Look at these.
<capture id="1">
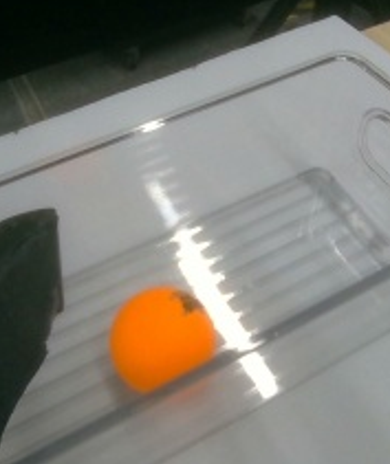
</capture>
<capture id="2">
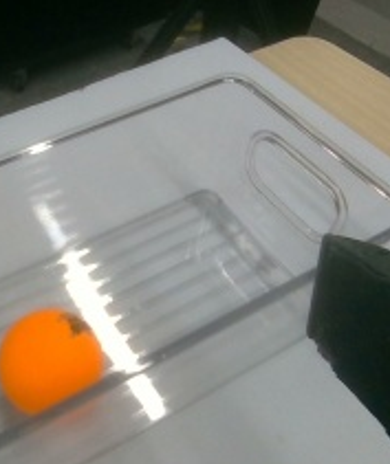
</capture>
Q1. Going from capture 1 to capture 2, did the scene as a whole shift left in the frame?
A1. Yes.

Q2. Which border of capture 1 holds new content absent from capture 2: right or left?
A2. Left.

